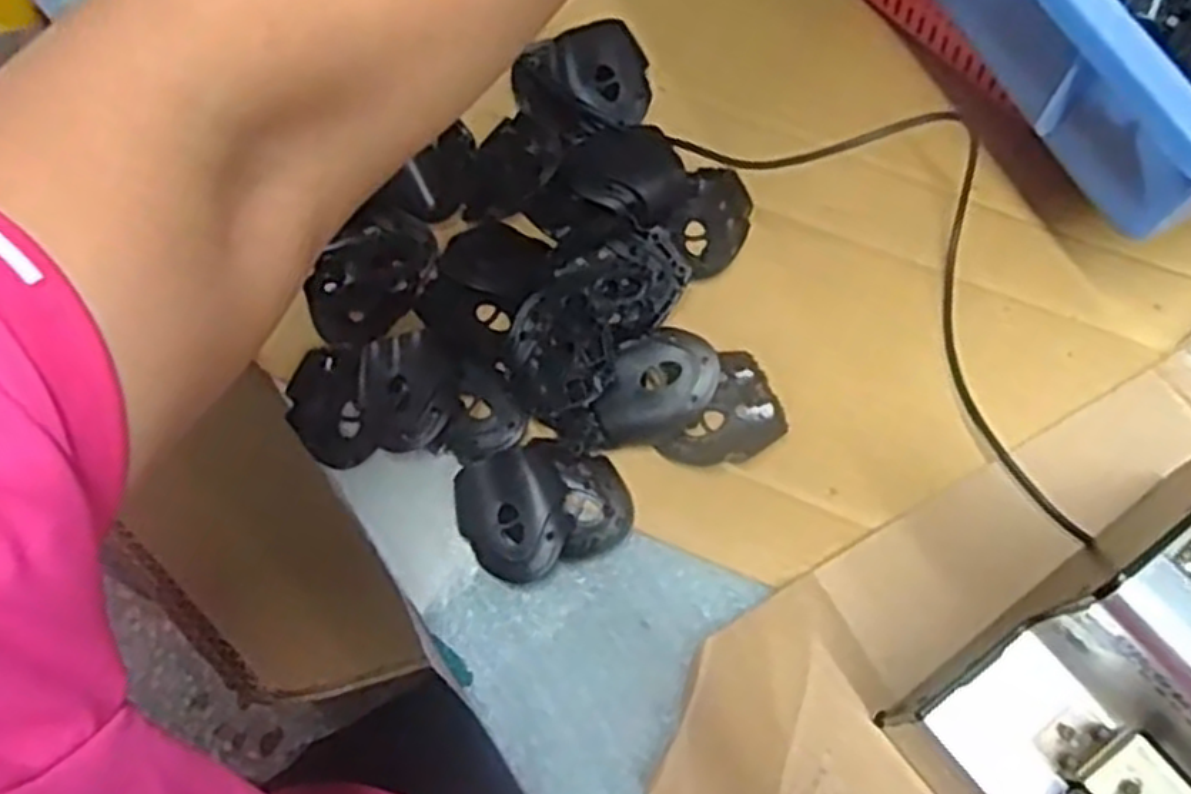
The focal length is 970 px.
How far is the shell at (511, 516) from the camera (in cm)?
44.9
